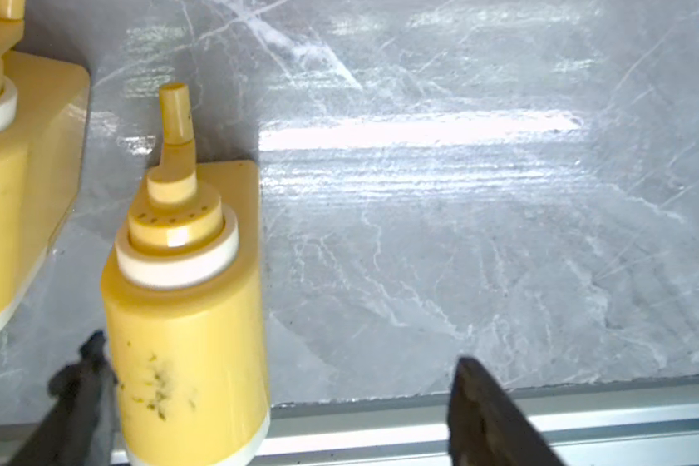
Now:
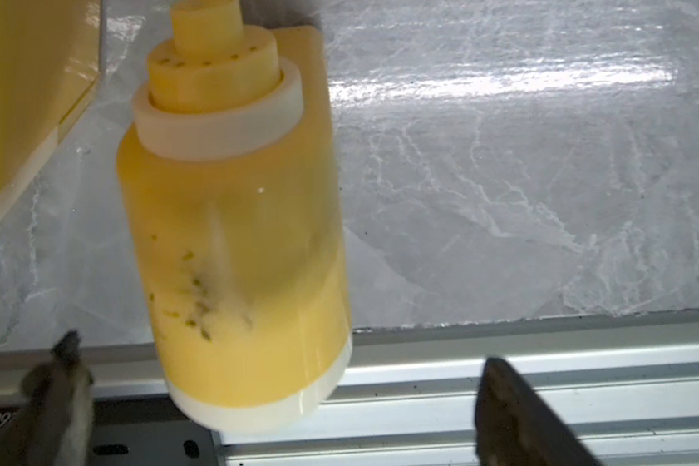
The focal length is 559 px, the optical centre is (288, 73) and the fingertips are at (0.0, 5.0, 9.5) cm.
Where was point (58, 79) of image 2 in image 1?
[53, 206]
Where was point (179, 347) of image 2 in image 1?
[140, 424]
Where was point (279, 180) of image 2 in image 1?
[219, 304]
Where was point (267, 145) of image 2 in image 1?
[214, 275]
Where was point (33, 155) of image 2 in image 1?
[31, 269]
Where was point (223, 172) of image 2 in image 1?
[182, 296]
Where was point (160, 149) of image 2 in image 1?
[136, 278]
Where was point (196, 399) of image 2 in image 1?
[150, 464]
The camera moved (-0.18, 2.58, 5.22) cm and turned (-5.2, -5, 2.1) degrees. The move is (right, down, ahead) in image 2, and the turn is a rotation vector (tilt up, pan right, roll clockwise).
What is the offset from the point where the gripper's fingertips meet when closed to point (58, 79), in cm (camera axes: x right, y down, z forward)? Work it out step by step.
Same point in image 1: (53, 206)
Lens distortion: small, but non-square pixels can throw off triangulation
Depth by eye ≈ 14.5 cm
Right of the camera = (x − centre x) × depth / focal length = (58 − 288) × 14.5 / 559 = -6.0 cm
Down from the camera = (y − centre y) × depth / focal length = (79 − 73) × 14.5 / 559 = 0.2 cm
From the fingertips = (right, down, depth) − fingertips = (-6.0, 0.2, 14.5) − (0.0, 5.0, 9.5) = (-6.0, -4.8, 5.0) cm
Between the fingers? no
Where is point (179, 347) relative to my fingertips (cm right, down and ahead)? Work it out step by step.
Same point in image 1: (140, 424)
Lens distortion: small
Without the rotation = (140, 424) rotated by (5.2, 5, -2.1) degrees = (208, 355)
Parallax in x = 208 − 179 = 29 px
Pixels from centre = 208 − 288 = -80 px
Depth = (focal length × move right − pixels from centre × move ahead) / parallax = (559 × (-0.18) − (-80) × 5.22) / 29 = (-100.62 − (-417.6)) / 29 = 316.98 / 29 = 10.9 cm
Right of the camera ≈ -2.1 cm
Down from the camera ≈ 5.0 cm
From the fingertips = (right, down, depth) − fingertips = (-2.1, 5.0, 10.9) − (0.0, 5.0, 9.5) = (-2.1, 0.0, 1.4) cm
Between the fingers? maybe
